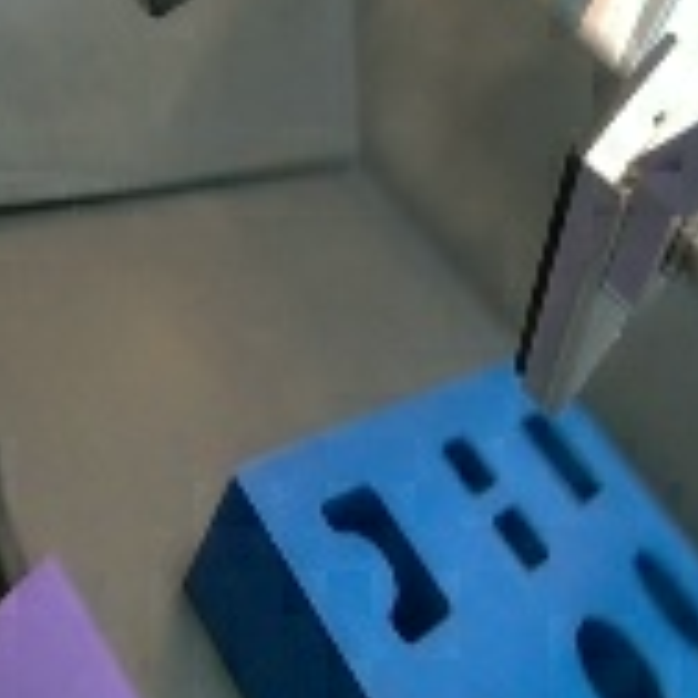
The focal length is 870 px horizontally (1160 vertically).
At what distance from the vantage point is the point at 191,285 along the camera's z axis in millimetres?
453

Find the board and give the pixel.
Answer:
(589,650)

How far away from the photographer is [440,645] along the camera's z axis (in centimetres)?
31.2

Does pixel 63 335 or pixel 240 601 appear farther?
pixel 63 335

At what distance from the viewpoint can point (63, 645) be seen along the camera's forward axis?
0.666 feet

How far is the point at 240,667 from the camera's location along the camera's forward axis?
31.9 cm

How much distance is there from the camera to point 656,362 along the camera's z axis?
0.56 metres

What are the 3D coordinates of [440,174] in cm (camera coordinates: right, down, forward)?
(6.5, -9.4, 61.9)

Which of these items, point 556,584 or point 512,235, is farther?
point 512,235

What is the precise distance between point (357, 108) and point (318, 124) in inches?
1.88

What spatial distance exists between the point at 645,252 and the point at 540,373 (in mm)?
27

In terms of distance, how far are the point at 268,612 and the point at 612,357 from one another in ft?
1.10

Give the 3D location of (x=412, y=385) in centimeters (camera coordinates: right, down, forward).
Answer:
(3.6, 1.5, 50.3)

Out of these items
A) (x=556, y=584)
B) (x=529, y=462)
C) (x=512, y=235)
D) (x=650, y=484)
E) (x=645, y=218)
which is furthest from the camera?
(x=512, y=235)

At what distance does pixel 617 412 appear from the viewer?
0.57 metres

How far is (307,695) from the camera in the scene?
0.981 ft

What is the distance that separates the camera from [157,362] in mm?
404
